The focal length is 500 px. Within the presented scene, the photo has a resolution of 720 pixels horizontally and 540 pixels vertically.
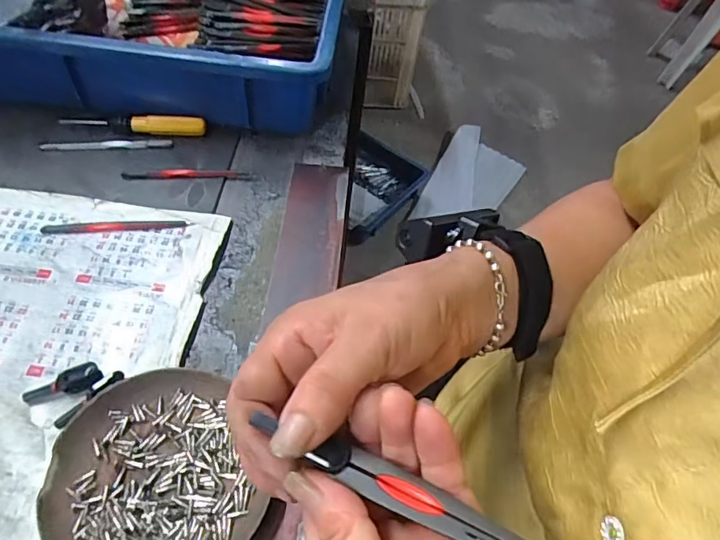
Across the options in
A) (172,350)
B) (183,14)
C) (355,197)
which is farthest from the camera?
(355,197)

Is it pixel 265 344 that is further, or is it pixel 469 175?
pixel 469 175

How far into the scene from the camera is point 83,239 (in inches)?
14.92

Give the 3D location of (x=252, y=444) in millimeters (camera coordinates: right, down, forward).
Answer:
(-43, 70, 202)

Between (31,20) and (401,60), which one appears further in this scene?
(401,60)

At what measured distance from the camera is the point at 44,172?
411mm

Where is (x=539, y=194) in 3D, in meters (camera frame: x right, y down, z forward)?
(0.511, -0.217, 1.429)

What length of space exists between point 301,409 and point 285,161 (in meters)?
0.304

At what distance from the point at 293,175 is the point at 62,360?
0.224 metres

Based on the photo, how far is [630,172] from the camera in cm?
30.2

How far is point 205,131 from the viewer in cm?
46.0

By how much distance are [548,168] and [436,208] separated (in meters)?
0.571

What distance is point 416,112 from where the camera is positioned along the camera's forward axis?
1.693 m

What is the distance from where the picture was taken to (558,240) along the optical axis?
0.304m

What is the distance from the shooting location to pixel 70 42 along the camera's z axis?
0.402 meters

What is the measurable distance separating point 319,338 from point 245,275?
0.167 meters

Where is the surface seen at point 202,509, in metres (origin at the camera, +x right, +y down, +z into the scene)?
(-0.084, 0.127, 0.266)

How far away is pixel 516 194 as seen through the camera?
4.588 feet

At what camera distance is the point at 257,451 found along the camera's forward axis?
20.0cm

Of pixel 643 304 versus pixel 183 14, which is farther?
pixel 183 14

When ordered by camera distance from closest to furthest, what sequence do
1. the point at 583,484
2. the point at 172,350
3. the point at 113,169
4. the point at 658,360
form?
the point at 658,360, the point at 583,484, the point at 172,350, the point at 113,169

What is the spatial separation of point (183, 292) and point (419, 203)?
3.546 feet

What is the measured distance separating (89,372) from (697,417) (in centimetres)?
31.1
